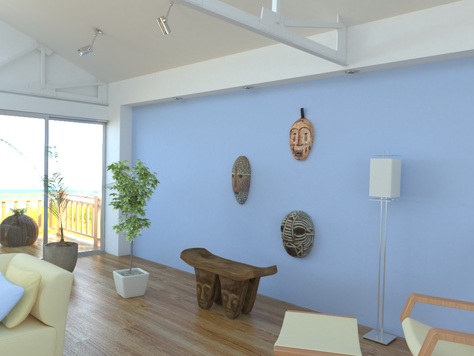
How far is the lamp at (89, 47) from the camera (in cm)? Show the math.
Opposite edges: (100, 29), (80, 55)
Physical size: about 37.1 cm
Apparent size = sqrt((100 - 80)^2 + (55 - 29)^2) = 33 px
Focal length: about 410 px
Distance = focal length * physical size / apparent size = 410 * 37.1 / 33 = 460.9 cm
